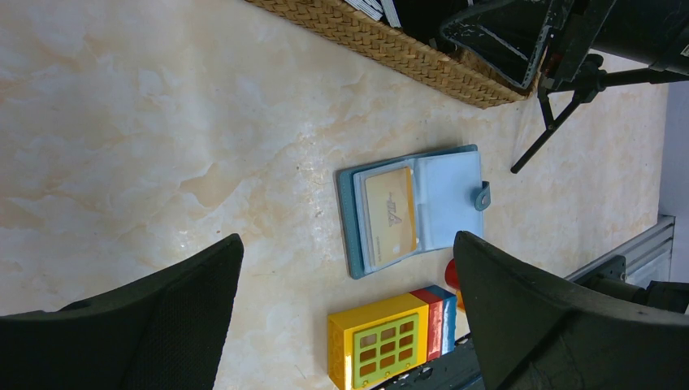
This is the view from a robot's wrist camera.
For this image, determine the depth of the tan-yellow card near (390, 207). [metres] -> 0.329
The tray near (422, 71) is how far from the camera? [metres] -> 0.308
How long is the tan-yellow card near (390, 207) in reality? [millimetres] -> 84
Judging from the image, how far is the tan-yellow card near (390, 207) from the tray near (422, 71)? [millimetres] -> 125
